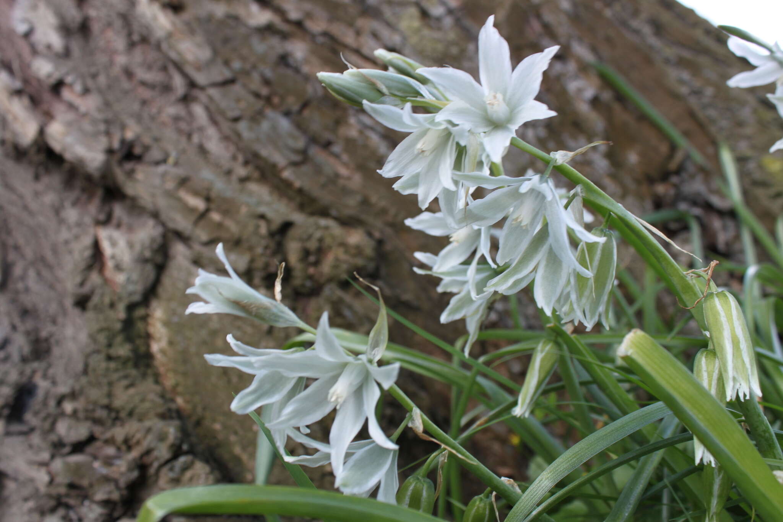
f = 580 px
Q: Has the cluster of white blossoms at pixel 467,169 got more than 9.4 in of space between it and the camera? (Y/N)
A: N
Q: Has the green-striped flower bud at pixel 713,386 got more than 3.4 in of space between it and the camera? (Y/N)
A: Y
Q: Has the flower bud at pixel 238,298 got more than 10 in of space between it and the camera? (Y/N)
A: N
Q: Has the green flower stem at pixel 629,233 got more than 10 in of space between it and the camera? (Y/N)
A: N
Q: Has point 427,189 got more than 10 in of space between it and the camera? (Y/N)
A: N
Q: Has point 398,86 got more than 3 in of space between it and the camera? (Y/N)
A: Y
